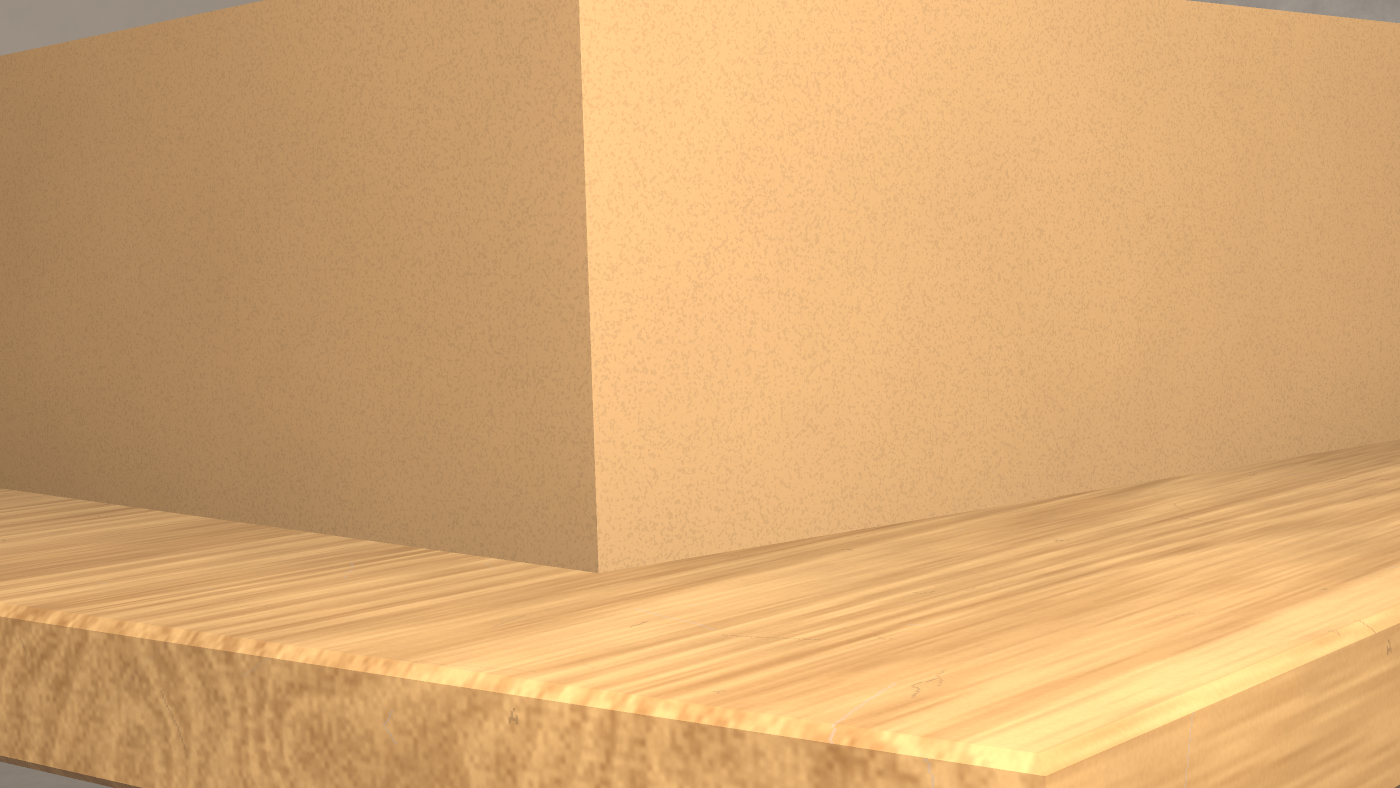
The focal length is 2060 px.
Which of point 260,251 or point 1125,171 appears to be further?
point 1125,171

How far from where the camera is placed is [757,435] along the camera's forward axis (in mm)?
420

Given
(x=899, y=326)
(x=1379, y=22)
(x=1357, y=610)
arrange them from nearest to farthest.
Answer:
(x=1357, y=610) < (x=899, y=326) < (x=1379, y=22)

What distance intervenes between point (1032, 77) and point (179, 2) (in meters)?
4.061

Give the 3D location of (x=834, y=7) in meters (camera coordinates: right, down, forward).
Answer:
(0.028, -0.081, 0.432)

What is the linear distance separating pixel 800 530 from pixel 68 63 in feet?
0.793

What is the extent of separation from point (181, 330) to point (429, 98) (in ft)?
0.382

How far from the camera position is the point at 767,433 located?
16.61 inches

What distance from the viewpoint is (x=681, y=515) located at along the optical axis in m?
0.406

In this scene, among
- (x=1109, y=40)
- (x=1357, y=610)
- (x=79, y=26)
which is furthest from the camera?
(x=79, y=26)

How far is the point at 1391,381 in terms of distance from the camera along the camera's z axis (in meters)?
0.595

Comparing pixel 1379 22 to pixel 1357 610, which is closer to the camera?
pixel 1357 610

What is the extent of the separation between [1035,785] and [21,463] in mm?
403

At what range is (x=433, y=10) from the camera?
41.8 cm

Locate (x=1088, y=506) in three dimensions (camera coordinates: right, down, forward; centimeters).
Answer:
(8.8, 2.6, 46.9)

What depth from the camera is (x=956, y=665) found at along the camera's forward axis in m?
0.295

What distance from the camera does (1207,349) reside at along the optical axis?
0.530 metres

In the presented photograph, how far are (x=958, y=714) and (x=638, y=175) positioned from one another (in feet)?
0.532

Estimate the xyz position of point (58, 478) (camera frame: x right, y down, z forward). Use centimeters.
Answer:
(-17.3, 2.3, 55.6)

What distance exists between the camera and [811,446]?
43.1cm

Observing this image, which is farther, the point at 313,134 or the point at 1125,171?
the point at 1125,171

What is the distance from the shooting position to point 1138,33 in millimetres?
506

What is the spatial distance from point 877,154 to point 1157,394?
11.8 centimetres
